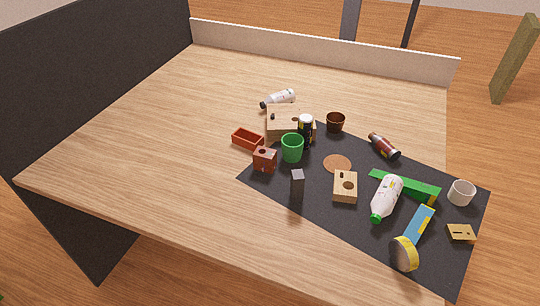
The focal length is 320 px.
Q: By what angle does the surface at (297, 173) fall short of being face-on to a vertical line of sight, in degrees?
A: 0
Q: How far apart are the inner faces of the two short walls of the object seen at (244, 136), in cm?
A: 9.7
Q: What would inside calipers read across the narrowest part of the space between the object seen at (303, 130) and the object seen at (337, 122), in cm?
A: 9.8
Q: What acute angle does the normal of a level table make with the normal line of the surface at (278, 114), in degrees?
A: 0
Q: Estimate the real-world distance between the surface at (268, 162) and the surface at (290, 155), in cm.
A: 8.7
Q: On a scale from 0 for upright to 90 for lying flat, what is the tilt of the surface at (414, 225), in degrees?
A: 73
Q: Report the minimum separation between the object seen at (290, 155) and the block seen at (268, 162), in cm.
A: 2.7
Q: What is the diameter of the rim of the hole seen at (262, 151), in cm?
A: 2.5
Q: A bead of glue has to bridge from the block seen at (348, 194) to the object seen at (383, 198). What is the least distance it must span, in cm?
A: 4.1
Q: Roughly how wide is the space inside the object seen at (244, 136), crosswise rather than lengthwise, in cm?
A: 4.5
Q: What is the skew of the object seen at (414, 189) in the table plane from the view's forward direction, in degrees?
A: 50
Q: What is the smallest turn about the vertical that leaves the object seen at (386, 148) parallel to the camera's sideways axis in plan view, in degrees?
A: 64
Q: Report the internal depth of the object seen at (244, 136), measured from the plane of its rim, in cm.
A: 3.3
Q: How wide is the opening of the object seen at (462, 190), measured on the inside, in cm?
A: 6.1
